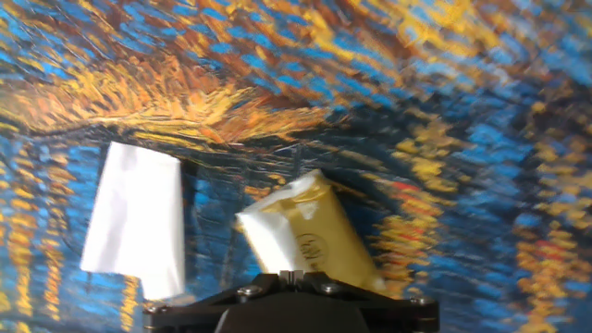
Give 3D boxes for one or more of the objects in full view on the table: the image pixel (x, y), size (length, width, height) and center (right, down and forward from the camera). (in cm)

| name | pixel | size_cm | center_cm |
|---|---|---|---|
| gold packet | [302, 225] | [12.1, 8.2, 7.0] | [1.5, 7.2, 37.8] |
| white paper | [135, 228] | [14.1, 10.2, 1.8] | [-15.1, 5.6, 41.8] |

